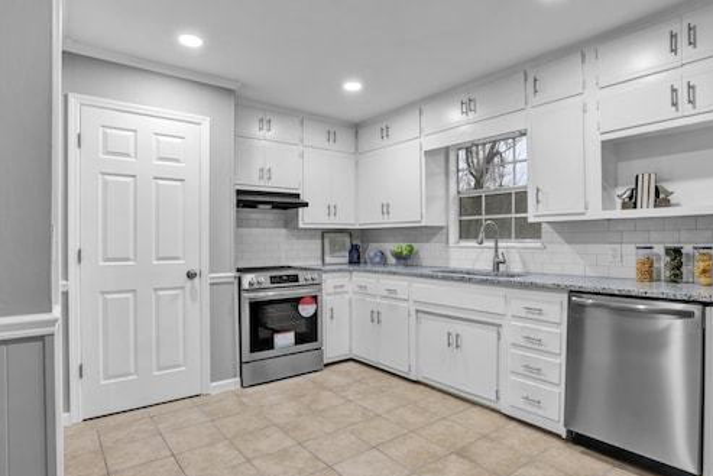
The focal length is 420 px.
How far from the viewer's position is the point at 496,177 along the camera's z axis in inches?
149

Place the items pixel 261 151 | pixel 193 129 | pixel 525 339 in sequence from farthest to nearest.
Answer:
1. pixel 261 151
2. pixel 193 129
3. pixel 525 339

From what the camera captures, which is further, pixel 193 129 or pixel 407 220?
pixel 407 220

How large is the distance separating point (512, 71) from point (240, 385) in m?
3.31

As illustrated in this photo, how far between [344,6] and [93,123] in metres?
1.89

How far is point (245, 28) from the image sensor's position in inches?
105

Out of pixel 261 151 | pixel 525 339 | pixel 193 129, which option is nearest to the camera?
pixel 525 339

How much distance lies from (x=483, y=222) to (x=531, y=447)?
1.99m

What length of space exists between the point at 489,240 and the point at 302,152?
203 cm

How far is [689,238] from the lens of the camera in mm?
2541

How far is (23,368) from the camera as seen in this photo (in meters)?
1.31

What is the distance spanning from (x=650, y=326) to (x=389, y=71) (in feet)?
8.15

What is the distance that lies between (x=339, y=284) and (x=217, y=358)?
1311 millimetres

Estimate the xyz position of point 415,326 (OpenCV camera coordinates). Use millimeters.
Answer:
(501, 749, 3516)

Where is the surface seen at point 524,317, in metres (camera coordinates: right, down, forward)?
(1.09, 0.52, 2.72)

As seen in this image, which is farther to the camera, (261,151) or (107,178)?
(261,151)

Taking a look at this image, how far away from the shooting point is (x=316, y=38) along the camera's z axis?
9.23 feet

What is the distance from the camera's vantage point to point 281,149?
13.6 ft

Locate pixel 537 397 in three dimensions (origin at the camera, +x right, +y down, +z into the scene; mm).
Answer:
(1152, 1017, 2634)

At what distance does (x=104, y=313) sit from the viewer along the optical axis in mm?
2941

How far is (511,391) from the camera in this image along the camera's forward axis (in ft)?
9.14

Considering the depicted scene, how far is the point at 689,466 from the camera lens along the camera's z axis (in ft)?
6.47
